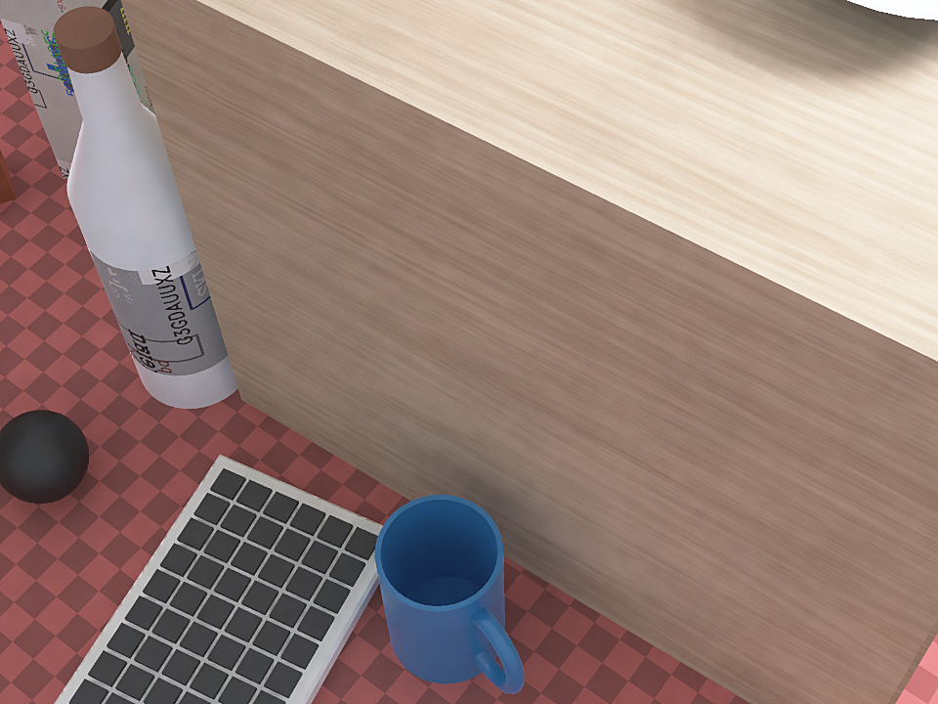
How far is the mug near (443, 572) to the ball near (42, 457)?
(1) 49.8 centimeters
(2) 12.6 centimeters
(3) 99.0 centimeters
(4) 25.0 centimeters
4
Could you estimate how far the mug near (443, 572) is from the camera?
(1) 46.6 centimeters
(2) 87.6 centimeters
2
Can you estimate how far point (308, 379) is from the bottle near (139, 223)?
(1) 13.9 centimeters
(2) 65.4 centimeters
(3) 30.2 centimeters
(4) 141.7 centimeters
1
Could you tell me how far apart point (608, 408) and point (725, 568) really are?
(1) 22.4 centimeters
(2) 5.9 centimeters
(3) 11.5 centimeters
3
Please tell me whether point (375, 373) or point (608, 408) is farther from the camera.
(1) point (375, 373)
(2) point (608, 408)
1
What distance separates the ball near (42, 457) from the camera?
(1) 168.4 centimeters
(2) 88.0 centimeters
2
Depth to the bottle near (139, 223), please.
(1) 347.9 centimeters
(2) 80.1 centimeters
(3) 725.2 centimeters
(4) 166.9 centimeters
2
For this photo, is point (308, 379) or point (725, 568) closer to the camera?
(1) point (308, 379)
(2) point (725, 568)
2
